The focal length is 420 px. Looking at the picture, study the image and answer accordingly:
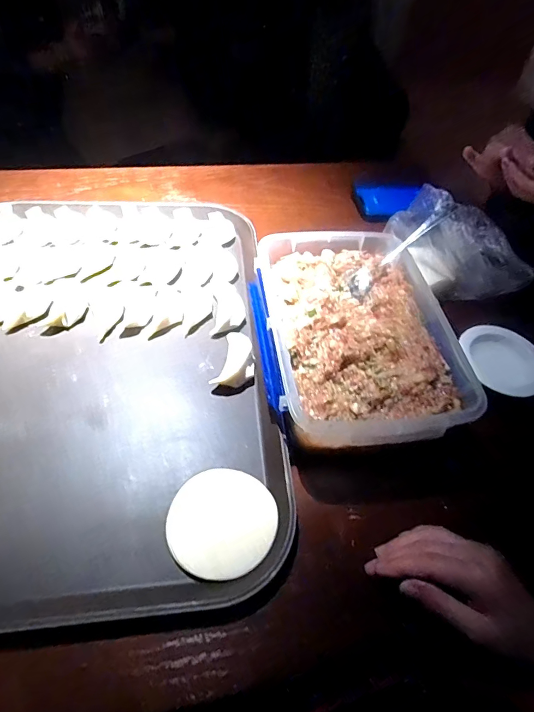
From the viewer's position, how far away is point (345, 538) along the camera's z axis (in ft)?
1.16

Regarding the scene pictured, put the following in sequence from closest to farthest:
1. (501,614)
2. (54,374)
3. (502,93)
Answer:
1. (501,614)
2. (54,374)
3. (502,93)

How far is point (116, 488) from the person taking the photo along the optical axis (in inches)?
14.14

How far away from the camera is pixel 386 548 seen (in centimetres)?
34.0

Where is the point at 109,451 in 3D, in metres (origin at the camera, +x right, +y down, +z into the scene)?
(-0.143, 0.087, 0.378)

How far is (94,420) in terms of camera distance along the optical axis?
394 mm

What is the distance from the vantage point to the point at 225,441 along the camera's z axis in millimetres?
393

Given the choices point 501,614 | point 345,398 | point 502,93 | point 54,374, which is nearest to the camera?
point 501,614

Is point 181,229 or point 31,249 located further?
point 181,229

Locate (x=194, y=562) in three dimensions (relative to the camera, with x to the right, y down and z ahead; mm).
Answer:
(-56, 161, 323)

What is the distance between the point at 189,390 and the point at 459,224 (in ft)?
1.23

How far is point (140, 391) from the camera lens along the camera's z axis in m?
0.42

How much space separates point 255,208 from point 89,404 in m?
0.40

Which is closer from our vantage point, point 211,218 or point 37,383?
point 37,383

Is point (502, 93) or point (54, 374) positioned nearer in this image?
point (54, 374)

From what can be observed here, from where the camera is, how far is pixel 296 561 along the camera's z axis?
341 millimetres

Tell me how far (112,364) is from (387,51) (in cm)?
56.2

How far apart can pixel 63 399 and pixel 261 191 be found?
1.454 feet

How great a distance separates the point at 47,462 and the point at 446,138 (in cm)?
61.7

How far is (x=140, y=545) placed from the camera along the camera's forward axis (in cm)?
33.2

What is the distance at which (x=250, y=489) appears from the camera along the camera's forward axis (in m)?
0.36

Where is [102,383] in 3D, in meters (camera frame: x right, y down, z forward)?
(-0.166, 0.028, 0.418)

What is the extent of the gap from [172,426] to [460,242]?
399 millimetres
